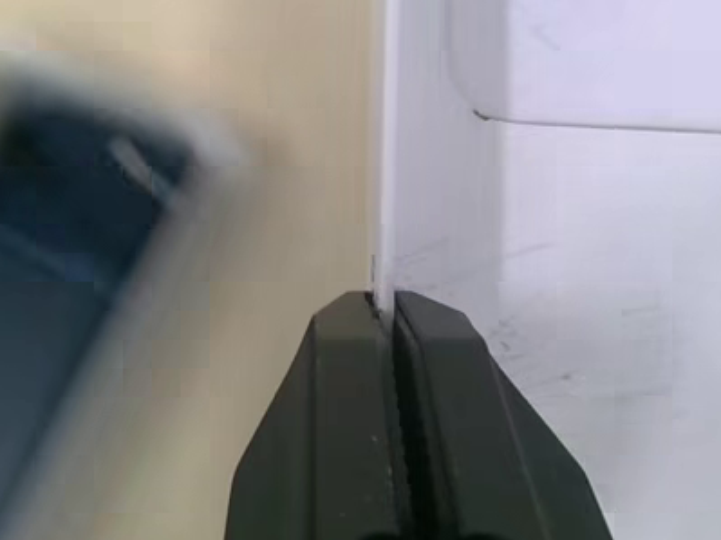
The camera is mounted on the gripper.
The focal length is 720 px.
Prompt: Estimate, in the real 3D scene, the distance from point (x=705, y=194) to point (x=647, y=136). (in m)
Response: 0.013 m.

Prompt: Report the depth value at point (x=647, y=136). (in m)
Response: 0.118 m.

Prompt: Give me the depth of point (x=656, y=201). (in m)
Response: 0.116 m.

Prompt: Distance of point (x=470, y=31) from the lens? (in m)
Response: 0.119 m.

